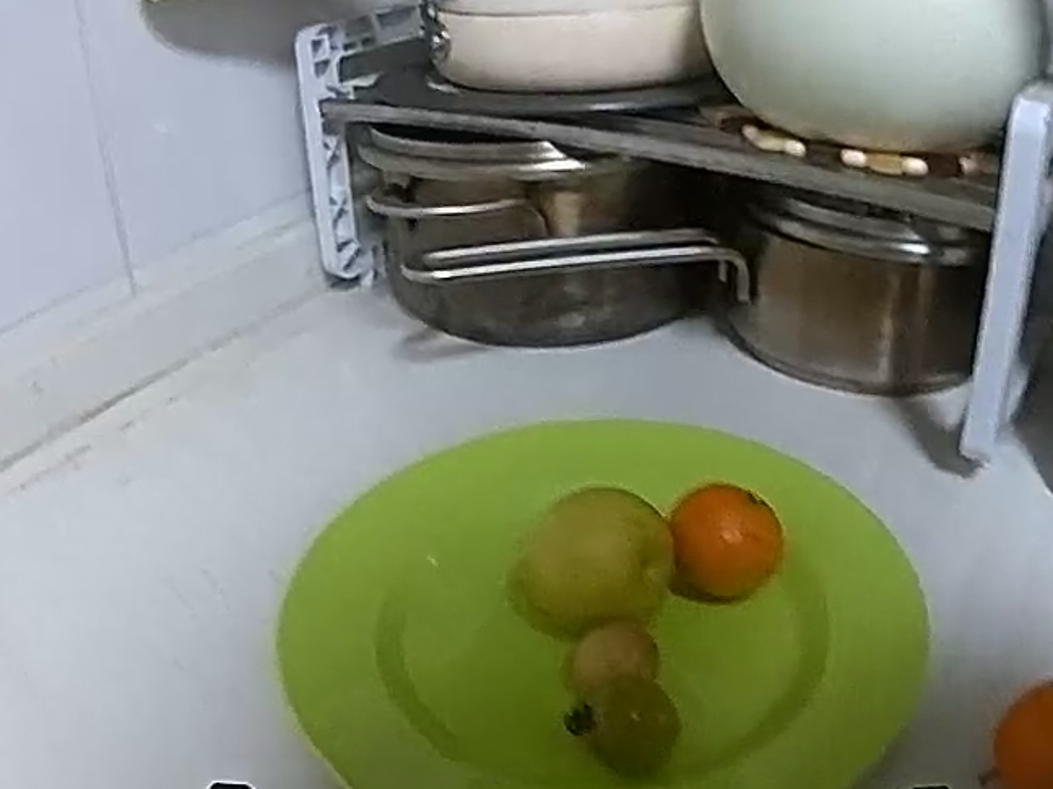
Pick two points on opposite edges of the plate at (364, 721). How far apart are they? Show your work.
Physical size ≈ 21.7 cm
Opposite edges: (275, 646), (930, 646)
Size in the image = 930 - 275 = 655 px
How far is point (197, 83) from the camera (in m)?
0.483
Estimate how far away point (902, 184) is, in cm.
36.6
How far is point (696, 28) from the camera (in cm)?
44.1
